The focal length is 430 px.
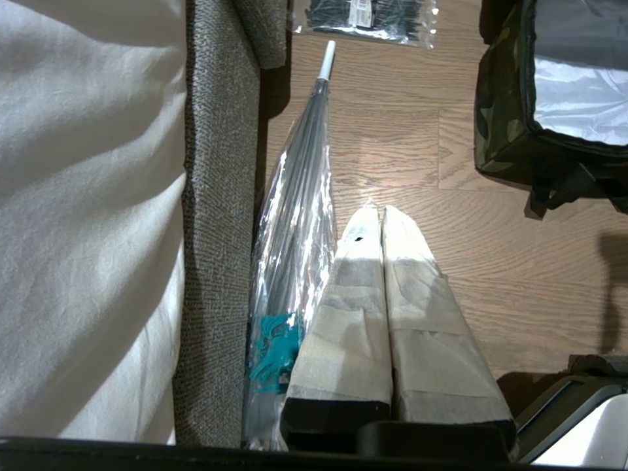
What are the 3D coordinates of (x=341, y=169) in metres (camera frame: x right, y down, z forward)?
(0.041, -0.100, 0.649)

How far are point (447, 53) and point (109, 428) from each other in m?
0.67

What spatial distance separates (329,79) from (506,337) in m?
0.47

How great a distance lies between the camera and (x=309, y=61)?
0.68 metres

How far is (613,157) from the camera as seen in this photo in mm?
473

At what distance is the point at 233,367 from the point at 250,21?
1.181ft

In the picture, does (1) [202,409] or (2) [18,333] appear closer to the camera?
(2) [18,333]

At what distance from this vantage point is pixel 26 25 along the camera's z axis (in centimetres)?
16.7

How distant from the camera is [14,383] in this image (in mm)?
159

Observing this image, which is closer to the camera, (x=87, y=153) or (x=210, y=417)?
(x=87, y=153)

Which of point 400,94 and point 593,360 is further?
point 400,94

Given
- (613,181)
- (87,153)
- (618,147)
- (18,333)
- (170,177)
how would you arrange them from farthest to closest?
(613,181), (618,147), (170,177), (87,153), (18,333)

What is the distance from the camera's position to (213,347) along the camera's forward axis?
378 mm

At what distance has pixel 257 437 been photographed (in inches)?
21.10

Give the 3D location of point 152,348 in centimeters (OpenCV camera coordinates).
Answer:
(-9.8, 6.9, 26.0)

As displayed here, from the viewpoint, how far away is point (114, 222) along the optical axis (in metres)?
0.23

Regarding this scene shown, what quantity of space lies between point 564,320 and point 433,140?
330 millimetres

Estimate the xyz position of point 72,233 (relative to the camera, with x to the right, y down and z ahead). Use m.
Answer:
(-0.109, -0.001, 0.197)

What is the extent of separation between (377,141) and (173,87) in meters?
0.41

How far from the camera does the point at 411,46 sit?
0.67m

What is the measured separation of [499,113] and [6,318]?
568 mm

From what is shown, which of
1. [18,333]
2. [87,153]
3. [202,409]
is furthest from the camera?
[202,409]

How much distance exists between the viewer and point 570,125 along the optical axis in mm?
631
